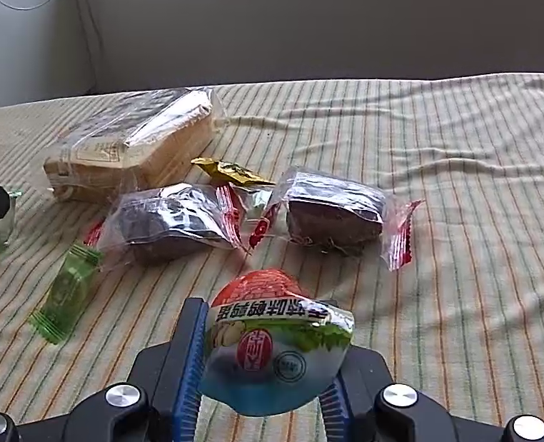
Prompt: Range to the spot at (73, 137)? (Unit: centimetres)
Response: Roughly 26 cm

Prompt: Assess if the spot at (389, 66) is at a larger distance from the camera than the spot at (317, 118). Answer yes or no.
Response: Yes

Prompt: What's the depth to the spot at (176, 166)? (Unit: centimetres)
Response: Roughly 27 cm

